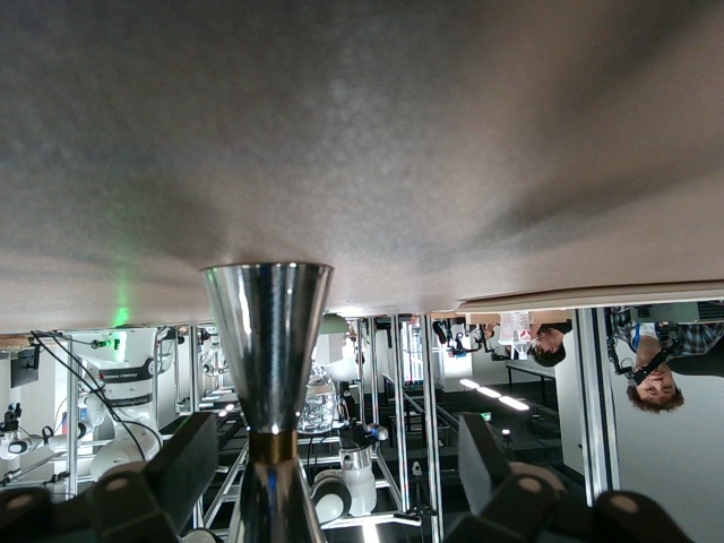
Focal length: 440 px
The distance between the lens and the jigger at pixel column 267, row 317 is 5 inches.
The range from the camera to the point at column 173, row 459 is 5 inches.
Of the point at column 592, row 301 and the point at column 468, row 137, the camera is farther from the point at column 592, row 301.
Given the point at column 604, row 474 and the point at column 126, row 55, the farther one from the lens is the point at column 604, row 474.
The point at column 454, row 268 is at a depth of 7 inches.
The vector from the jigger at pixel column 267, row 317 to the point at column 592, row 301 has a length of 13 inches.
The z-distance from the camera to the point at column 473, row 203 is 3 inches.
